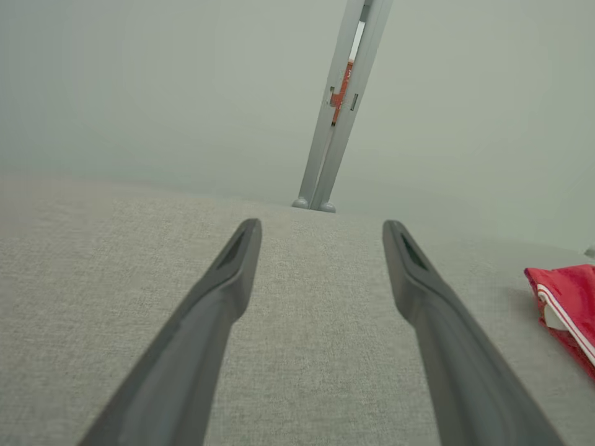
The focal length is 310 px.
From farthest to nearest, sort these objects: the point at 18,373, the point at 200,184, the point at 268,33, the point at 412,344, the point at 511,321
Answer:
the point at 200,184, the point at 268,33, the point at 511,321, the point at 412,344, the point at 18,373

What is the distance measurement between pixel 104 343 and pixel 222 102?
20.23 inches

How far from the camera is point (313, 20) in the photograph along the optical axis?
539 mm

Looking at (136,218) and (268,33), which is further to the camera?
(268,33)

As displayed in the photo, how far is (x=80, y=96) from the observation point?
568 millimetres

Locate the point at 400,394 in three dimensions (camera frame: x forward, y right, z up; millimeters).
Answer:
(205, 70, -117)

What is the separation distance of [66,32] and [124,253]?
19.77 inches

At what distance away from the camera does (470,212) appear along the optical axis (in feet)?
2.653

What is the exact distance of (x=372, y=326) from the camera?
25.0 cm

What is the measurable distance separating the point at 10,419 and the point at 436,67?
0.751 metres

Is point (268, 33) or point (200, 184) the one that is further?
point (200, 184)

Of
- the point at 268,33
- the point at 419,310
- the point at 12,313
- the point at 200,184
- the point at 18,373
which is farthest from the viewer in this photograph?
the point at 200,184

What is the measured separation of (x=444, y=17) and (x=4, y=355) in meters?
0.758

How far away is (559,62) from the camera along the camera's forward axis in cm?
61.7

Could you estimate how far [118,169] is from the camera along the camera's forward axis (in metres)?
0.650

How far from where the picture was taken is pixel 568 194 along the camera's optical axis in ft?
2.668

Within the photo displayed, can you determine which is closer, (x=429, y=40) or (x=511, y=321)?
(x=511, y=321)

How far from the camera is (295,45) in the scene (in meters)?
0.558

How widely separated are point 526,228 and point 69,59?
1.178 metres

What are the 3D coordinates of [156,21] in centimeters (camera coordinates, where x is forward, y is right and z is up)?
(51.7, -24.5, 35.1)

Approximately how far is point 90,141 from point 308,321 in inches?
24.21

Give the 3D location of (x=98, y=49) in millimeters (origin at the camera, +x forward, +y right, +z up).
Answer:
(531, -353, 309)

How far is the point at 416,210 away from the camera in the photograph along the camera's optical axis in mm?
786
